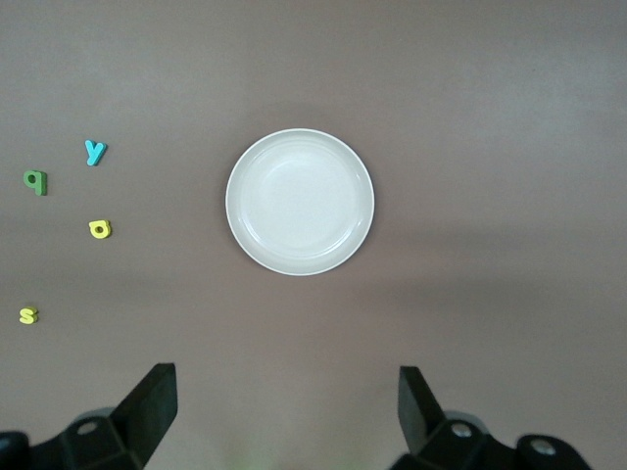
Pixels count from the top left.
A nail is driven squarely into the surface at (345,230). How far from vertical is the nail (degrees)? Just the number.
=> 24
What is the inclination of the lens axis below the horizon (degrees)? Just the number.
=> 77
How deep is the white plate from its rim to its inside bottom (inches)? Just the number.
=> 0.7
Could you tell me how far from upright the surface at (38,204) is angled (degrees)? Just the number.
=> 90
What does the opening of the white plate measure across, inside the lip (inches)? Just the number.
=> 7.4
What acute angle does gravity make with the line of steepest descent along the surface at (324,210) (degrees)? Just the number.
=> 89
